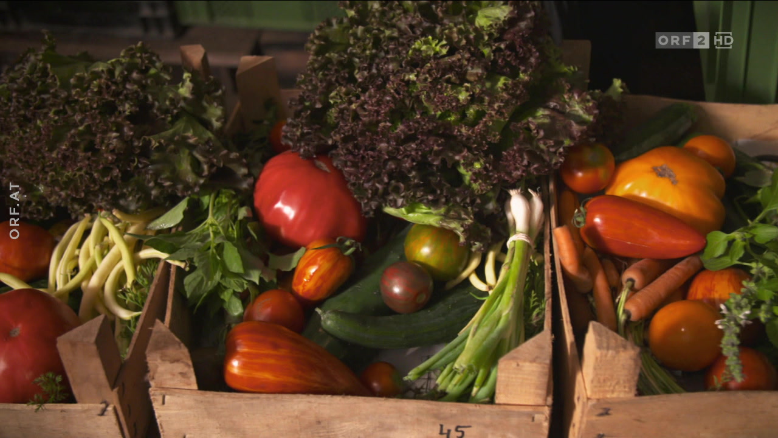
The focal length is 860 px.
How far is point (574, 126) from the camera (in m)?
0.83
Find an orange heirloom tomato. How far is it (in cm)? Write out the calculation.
Pixel: (674, 186)
Endpoints: (616, 166), (724, 207)
Apparent size = sqrt((724 - 616)^2 + (207 - 166)^2) = 116 px
Actual size ≈ 11.2 cm
Depth = focal length * actual size / apparent size = 860 * 11.2 / 116 = 83.0 cm
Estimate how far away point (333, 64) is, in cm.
86.2
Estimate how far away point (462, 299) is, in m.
0.82
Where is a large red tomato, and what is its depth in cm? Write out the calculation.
Pixel: (306, 201)
Endpoints: (257, 179), (366, 227)
Apparent size = sqrt((366 - 257)^2 + (227 - 179)^2) = 119 px
Actual size ≈ 12.1 cm
Depth = focal length * actual size / apparent size = 860 * 12.1 / 119 = 87.4 cm
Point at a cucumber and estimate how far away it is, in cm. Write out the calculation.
Pixel: (407, 323)
Endpoints: (327, 331), (480, 306)
Apparent size = sqrt((480 - 327)^2 + (331 - 306)^2) = 155 px
Actual size ≈ 14.1 cm
Depth = focal length * actual size / apparent size = 860 * 14.1 / 155 = 78.2 cm
